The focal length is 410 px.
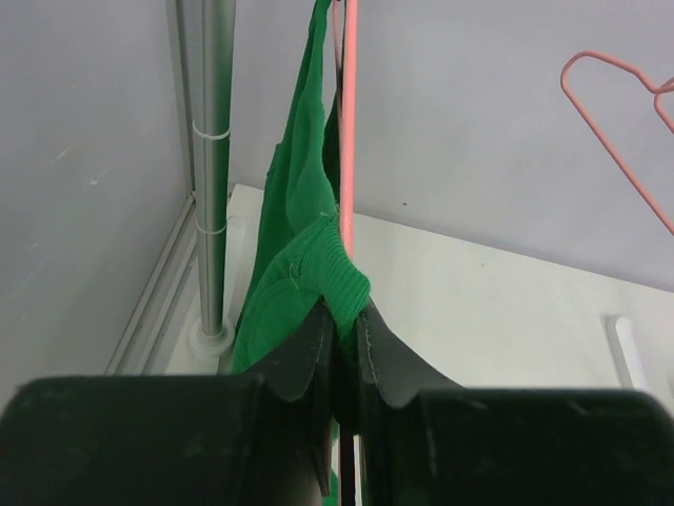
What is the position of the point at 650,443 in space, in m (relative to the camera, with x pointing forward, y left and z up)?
(0.030, -0.023, -0.014)

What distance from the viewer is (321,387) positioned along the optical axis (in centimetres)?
7.2

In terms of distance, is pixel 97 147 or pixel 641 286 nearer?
pixel 97 147

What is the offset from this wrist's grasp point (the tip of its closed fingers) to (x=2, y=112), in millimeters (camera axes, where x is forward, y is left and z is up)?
(111, 218, 110)

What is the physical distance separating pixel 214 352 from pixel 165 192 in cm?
24.2

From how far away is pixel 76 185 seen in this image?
1.175ft

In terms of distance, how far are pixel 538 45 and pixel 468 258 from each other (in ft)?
1.123

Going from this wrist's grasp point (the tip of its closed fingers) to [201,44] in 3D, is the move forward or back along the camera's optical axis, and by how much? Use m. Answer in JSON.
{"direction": "forward", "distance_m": 0.052}

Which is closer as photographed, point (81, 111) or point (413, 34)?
point (81, 111)

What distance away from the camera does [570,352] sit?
25.29 inches

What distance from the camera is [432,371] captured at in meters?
0.083

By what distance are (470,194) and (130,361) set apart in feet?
1.766

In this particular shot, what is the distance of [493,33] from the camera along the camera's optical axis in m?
0.455

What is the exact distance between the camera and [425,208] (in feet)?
2.243

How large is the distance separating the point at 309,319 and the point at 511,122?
0.519 metres

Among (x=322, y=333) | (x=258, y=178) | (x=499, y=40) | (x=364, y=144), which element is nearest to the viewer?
(x=322, y=333)

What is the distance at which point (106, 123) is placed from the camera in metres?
0.382

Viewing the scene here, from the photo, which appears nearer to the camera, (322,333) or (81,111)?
(322,333)

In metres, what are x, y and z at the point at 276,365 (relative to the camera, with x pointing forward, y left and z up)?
(0.085, 0.014, -0.023)

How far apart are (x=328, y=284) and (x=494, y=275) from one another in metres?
0.624

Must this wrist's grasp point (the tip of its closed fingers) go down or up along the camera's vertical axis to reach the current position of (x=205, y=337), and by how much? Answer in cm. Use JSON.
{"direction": "down", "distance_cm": 8.1}

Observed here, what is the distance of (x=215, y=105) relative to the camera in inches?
8.95

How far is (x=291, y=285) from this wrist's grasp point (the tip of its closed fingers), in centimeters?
3.2

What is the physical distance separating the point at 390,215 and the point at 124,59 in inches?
17.64

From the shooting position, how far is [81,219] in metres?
0.380

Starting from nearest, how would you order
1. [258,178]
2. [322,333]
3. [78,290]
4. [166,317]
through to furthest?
[322,333], [78,290], [166,317], [258,178]

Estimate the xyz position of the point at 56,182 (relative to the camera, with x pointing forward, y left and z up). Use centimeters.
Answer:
(33.0, 23.2, 5.7)
